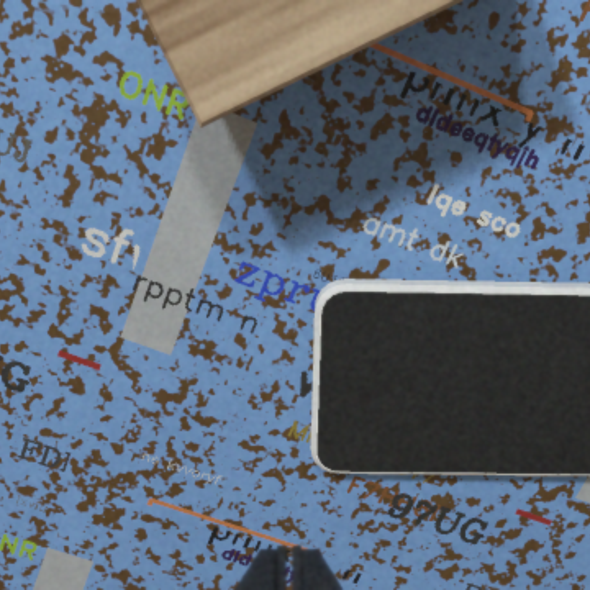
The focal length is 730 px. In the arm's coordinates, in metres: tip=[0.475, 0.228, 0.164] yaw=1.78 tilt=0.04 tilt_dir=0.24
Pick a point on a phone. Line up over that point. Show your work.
Phone: pixel (526, 377)
Spot straight below the gripper: (290, 267)
Gap right in the image ~ 0.078 m
Gap up in the image ~ -0.034 m
Image right, in the arm's axes = (cos(yaw), sin(yaw)) = (cos(1.78), sin(1.78)) = (-0.208, 0.978)
Image up, in the arm's axes = (-sin(yaw), cos(yaw)) = (-0.978, -0.208)
Move = gap right * image right + gap up * image up = 0.078 * (-0.208, 0.978) + (-0.034) * (-0.978, -0.208) = (0.017, 0.083) m
New position = tip + move = (0.475, 0.228) + (0.017, 0.083) = (0.492, 0.311) m
Length of the move = sqrt(0.017**2 + 0.083**2) = 0.085 m
Lined up to begin with (within 0.02 m)? 0.085 >= 0.02, so no
